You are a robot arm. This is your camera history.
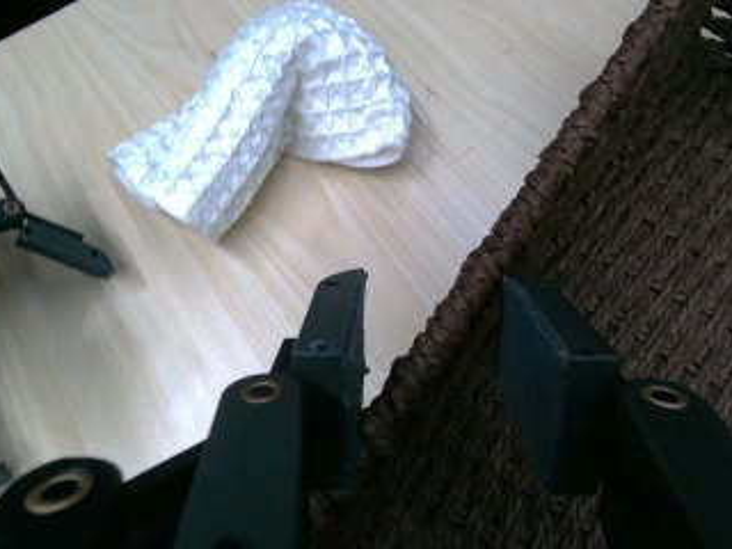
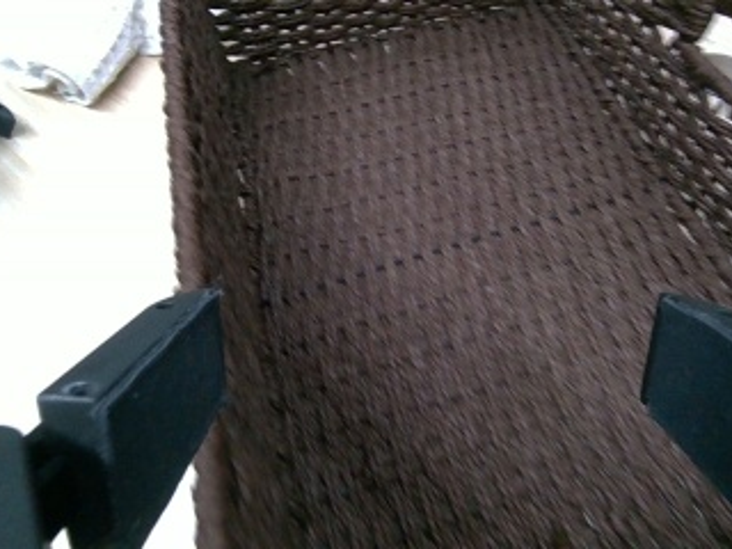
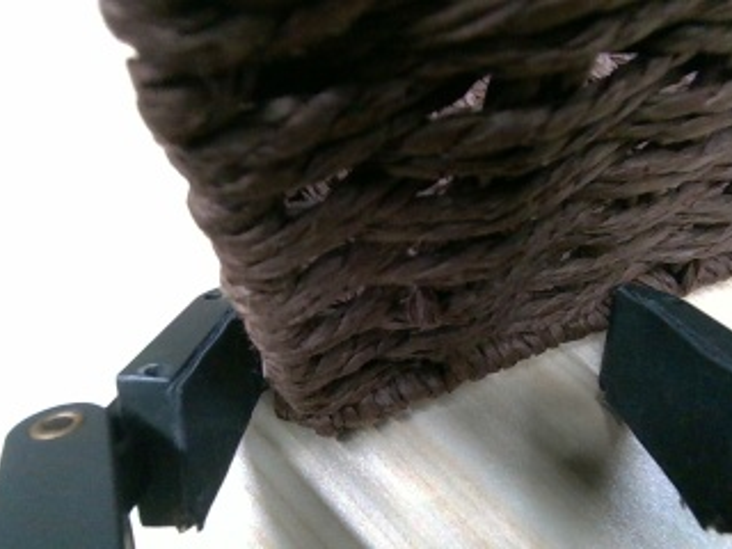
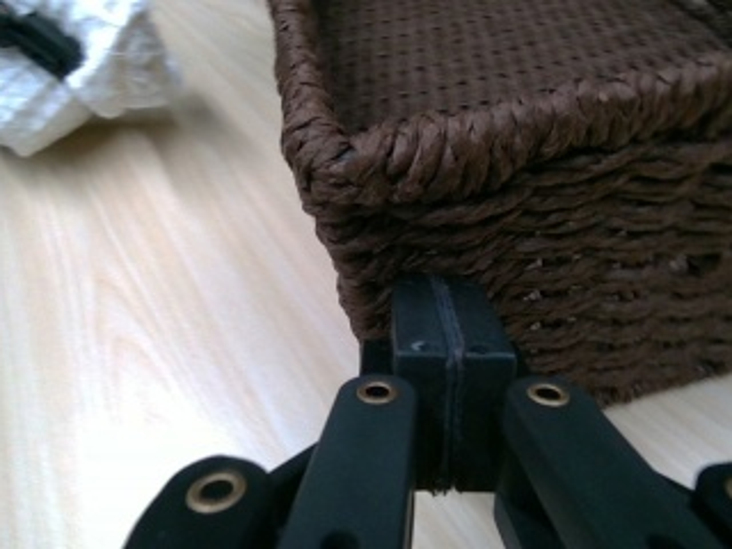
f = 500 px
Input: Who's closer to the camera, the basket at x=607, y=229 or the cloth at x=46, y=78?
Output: basket
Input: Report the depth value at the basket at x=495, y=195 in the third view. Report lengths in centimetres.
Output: 5
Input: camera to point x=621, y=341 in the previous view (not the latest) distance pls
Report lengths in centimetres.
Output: 8
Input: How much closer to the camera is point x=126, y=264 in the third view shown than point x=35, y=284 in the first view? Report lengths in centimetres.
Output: 14
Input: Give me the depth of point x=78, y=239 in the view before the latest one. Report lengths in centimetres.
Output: 13
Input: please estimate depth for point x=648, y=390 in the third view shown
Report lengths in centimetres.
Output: 8
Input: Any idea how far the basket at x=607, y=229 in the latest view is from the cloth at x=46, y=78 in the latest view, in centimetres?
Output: 29
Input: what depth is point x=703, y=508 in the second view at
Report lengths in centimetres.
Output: 20
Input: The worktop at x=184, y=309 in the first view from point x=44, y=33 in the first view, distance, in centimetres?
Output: 24
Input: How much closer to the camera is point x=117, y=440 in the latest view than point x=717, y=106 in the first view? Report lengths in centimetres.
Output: 5
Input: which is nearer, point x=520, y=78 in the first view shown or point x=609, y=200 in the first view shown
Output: point x=609, y=200 in the first view shown
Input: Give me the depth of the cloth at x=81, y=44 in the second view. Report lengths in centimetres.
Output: 33
